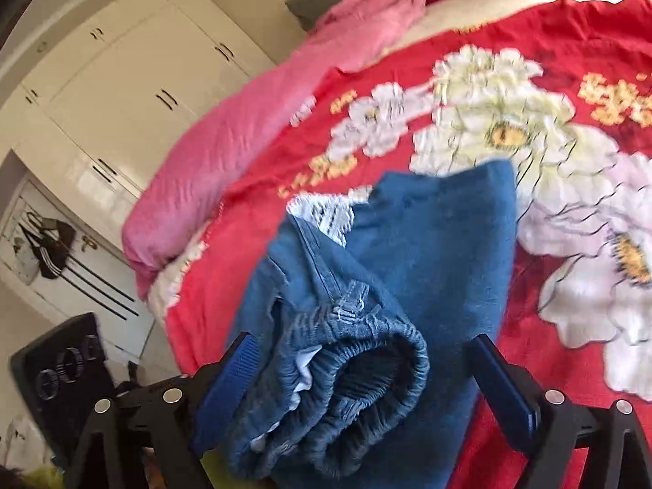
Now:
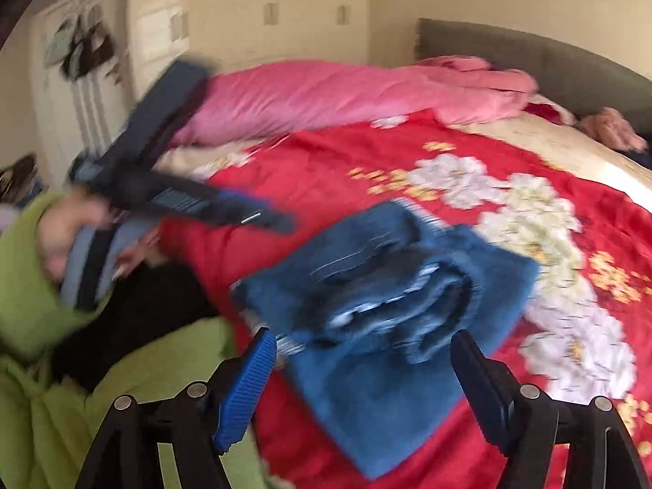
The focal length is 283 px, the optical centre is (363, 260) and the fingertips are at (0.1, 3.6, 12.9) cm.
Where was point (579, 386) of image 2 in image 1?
out of view
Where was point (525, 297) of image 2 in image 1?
[512, 224]
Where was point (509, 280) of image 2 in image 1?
[474, 216]
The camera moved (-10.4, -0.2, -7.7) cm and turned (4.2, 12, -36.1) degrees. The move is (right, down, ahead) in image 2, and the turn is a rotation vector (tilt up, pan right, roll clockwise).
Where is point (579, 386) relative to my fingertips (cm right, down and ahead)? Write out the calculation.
In image 1: out of view, so can't triangulate
Estimated depth ≈ 16.7 cm
Right of the camera ≈ 18.1 cm
Down from the camera ≈ 10.5 cm
From the fingertips = (right, down, depth) - fingertips = (18.1, 10.5, 16.7) - (0.1, 3.6, 12.9) = (18.0, 6.9, 3.8) cm
Between the fingers? no
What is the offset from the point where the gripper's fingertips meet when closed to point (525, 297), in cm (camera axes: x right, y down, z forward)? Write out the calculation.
In image 1: (512, 224)
Lens distortion: too large to triangulate
Estimated depth ≈ 21.6 cm
Right of the camera ≈ 14.2 cm
Down from the camera ≈ 3.2 cm
From the fingertips = (right, down, depth) - fingertips = (14.2, 3.2, 21.6) - (0.1, 3.6, 12.9) = (14.1, -0.4, 8.7) cm
Between the fingers? no
